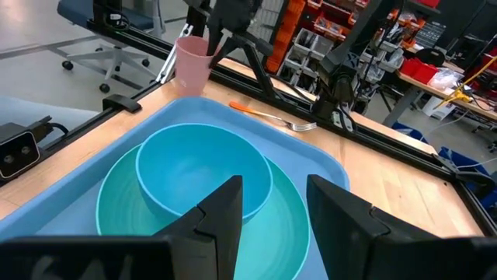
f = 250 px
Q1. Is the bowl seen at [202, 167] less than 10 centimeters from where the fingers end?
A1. No.

